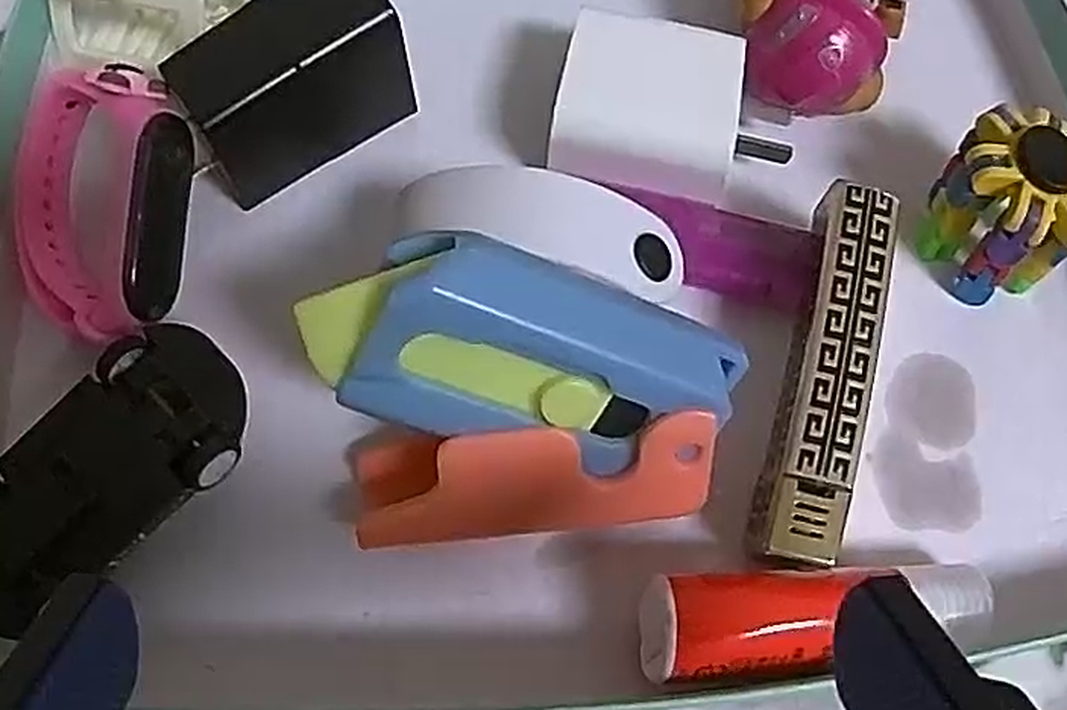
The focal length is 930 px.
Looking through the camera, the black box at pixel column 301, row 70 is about 19.4 centimetres away.
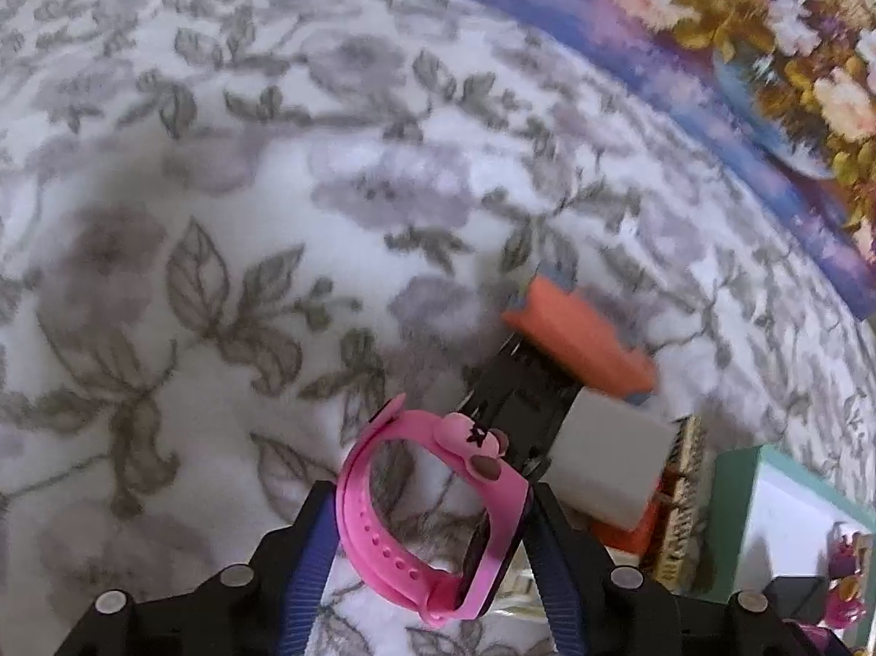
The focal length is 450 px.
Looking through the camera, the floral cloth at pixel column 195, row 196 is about 16.1 centimetres away.
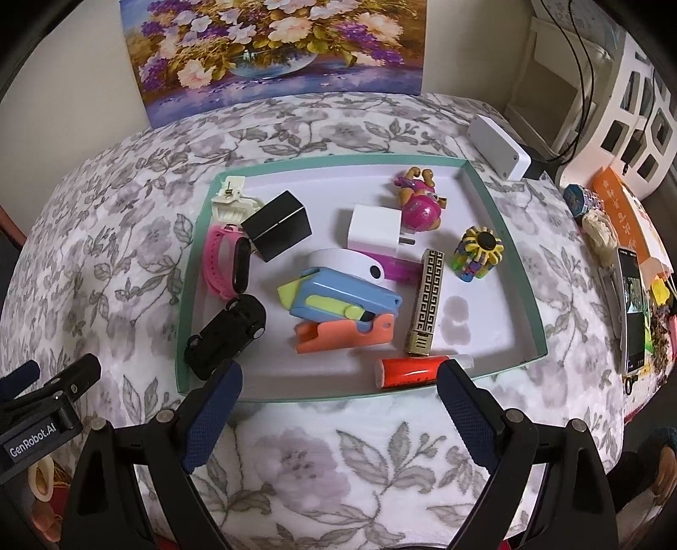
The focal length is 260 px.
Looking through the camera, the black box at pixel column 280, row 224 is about 20.0 centimetres away.
